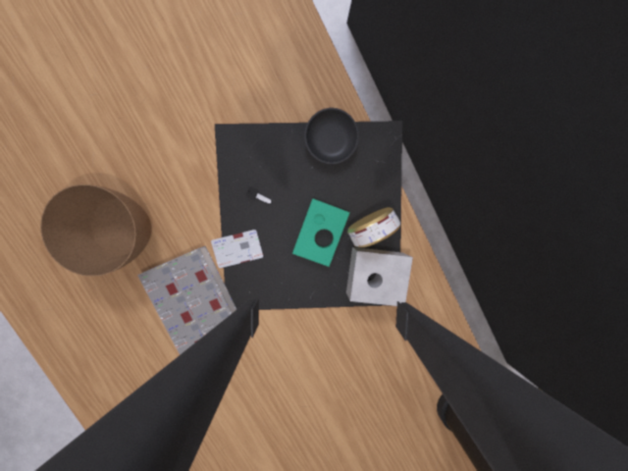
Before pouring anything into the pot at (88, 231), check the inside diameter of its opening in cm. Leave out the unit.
14.0
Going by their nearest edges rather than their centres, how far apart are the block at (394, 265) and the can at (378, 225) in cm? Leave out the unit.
0.7
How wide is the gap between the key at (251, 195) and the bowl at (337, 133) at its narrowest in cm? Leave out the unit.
10.9
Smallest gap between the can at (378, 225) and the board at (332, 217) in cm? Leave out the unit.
1.1
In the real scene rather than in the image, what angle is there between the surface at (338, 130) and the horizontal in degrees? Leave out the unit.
1
